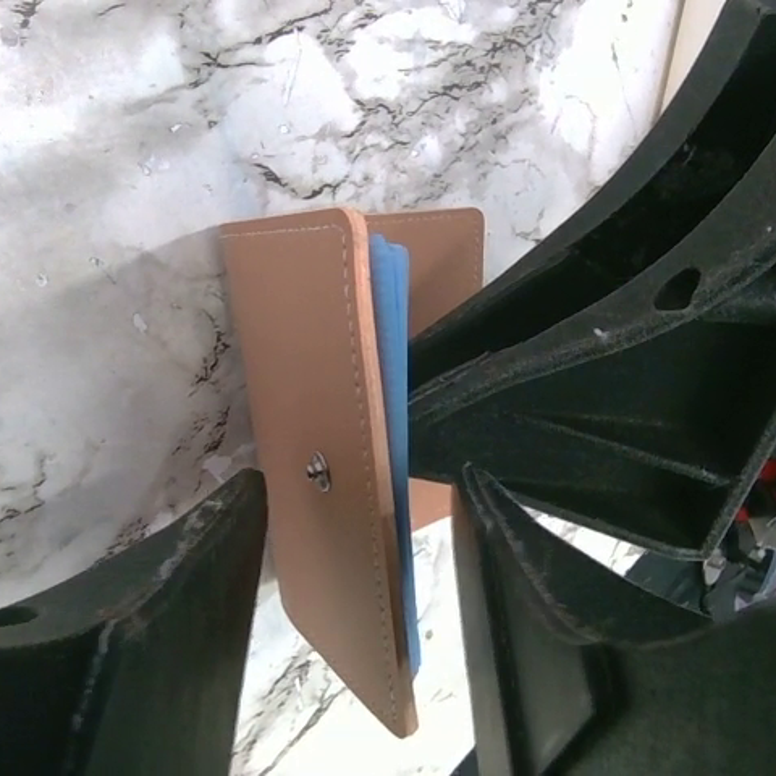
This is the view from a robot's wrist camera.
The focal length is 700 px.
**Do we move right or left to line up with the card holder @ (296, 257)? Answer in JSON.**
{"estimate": "left"}

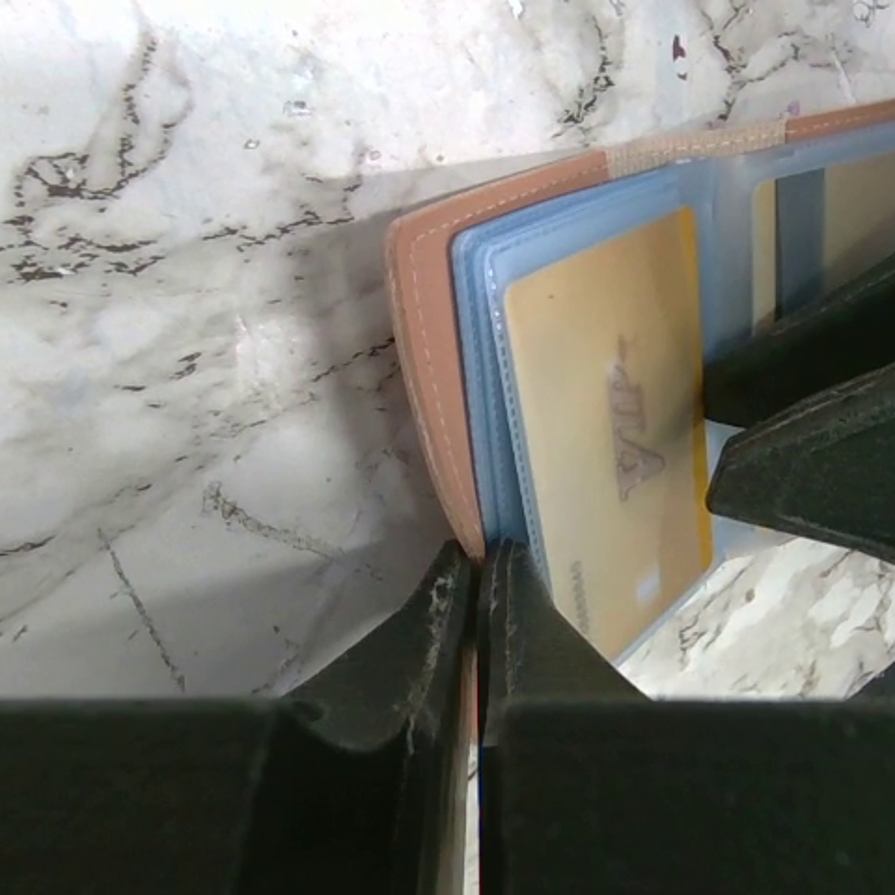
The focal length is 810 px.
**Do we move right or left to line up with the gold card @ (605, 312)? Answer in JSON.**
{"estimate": "right"}

